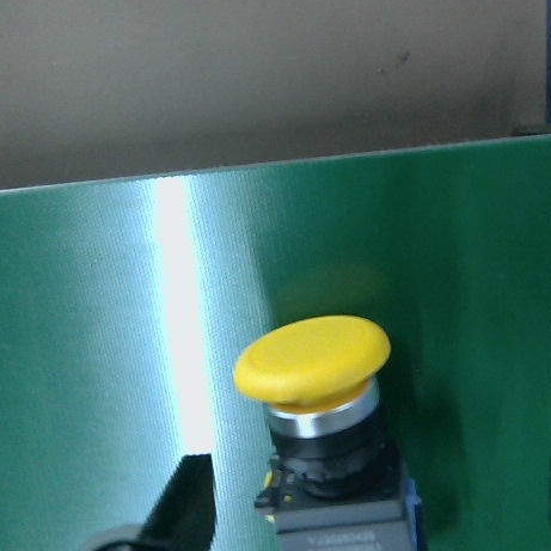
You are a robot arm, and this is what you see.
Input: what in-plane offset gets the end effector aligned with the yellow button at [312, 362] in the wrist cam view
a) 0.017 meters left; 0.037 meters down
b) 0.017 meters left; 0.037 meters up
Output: b)
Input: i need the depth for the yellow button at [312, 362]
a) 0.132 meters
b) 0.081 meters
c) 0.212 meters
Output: a)
